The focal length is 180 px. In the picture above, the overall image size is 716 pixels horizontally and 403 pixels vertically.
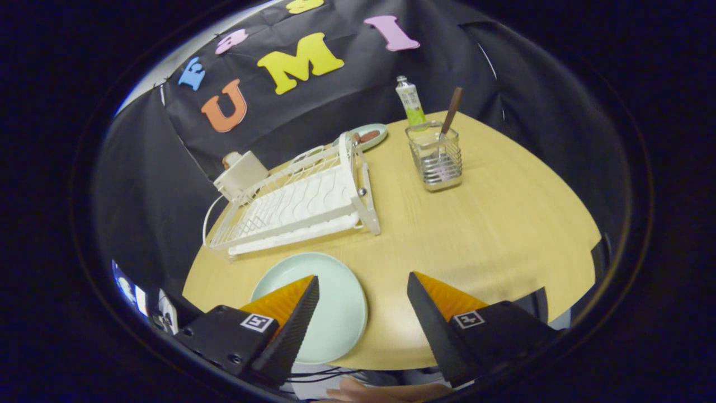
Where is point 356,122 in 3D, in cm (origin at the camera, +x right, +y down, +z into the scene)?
(-2.9, -43.0, 73.5)

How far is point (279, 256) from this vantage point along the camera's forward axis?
318mm

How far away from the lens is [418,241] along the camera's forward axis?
9.44 inches

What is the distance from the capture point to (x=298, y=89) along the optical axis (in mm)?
600

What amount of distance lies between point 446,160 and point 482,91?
2.467 ft

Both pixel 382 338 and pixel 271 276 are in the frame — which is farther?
pixel 271 276

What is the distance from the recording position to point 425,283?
0.12 meters

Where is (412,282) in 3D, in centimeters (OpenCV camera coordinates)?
(4.1, 7.3, 13.3)

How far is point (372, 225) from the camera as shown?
0.26 meters

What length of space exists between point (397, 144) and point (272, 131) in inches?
24.36

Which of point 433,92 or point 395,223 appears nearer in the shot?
point 395,223

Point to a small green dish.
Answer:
(381,133)

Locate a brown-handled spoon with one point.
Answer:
[450,112]

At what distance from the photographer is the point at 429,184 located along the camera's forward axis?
297 mm

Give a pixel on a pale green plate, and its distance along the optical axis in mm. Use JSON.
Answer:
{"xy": [330, 302], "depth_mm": 201}

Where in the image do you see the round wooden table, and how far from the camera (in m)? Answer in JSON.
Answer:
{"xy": [475, 234], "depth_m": 0.210}

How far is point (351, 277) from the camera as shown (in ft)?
0.70

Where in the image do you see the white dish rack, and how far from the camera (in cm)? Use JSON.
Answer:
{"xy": [296, 204], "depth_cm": 43.0}

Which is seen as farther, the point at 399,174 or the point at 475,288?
the point at 399,174

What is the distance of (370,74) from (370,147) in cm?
42.2

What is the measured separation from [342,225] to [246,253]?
0.931 ft

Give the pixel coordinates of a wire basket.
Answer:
(436, 159)

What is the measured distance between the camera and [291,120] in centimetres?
70.2
